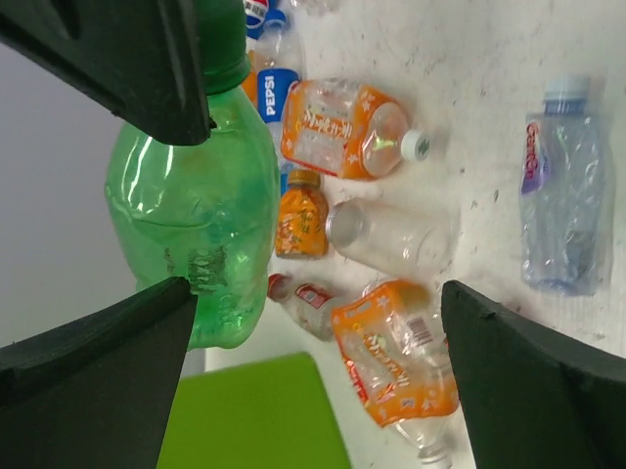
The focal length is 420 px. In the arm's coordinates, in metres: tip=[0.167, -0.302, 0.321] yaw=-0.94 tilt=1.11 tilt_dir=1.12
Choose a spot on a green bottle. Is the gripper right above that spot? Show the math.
Green bottle: pixel (192, 194)
Going straight down, the gripper lands at: (563, 266)
Offset right in the picture ≈ -0.010 m
Offset up in the picture ≈ 0.029 m
Picture right, in the arm's axes = (cos(yaw), sin(yaw)) = (cos(-0.94), sin(-0.94)) = (0.590, -0.808)
Picture up, in the arm's axes = (-sin(yaw), cos(yaw)) = (0.808, 0.590)
Move = offset right · picture right + offset up · picture up = -0.010 · (0.590, -0.808) + 0.029 · (0.808, 0.590) = (0.018, 0.025) m
New position = tip + move = (0.167, -0.302) + (0.018, 0.025) = (0.185, -0.277) m
Length of the move = √(0.018² + 0.025²) = 0.031 m
Lined up (within 0.02 m)? 0.031 ≥ 0.02, so no
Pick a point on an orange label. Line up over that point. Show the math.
Orange label: pixel (413, 395)
Going straight down, the gripper lands at: (563, 266)
Offset right in the picture ≈ -0.133 m
Offset up in the picture ≈ -0.134 m
Picture right, in the arm's axes = (cos(yaw), sin(yaw)) = (cos(-0.94), sin(-0.94)) = (0.590, -0.808)
Picture up, in the arm's axes = (-sin(yaw), cos(yaw)) = (0.808, 0.590)
Move = offset right · picture right + offset up · picture up = -0.133 · (0.590, -0.808) + (-0.134) · (0.808, 0.590) = (-0.187, 0.028) m
New position = tip + move = (0.167, -0.302) + (-0.187, 0.028) = (-0.020, -0.274) m
Length of the move = √((-0.187)² + 0.028²) = 0.189 m
Lined up already (within 0.02 m)? 0.189 ≥ 0.02, so no
